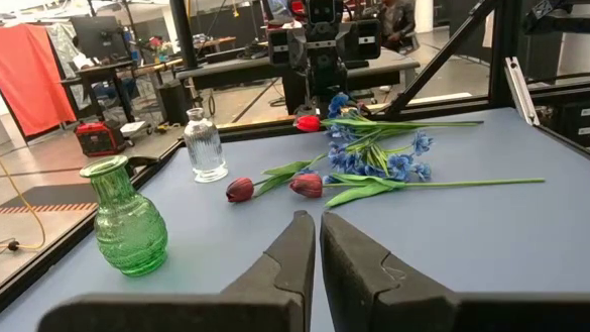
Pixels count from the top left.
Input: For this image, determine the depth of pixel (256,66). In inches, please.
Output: I'd say 41.0 inches.
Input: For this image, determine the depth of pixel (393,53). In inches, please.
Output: I'd say 49.9 inches.
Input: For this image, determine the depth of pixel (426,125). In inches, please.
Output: I'd say 25.4 inches.
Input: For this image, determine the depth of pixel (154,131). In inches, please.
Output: I'd say 170.7 inches.
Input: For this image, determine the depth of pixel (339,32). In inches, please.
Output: I'd say 21.2 inches.
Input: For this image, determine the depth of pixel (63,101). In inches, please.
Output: I'd say 198.0 inches.
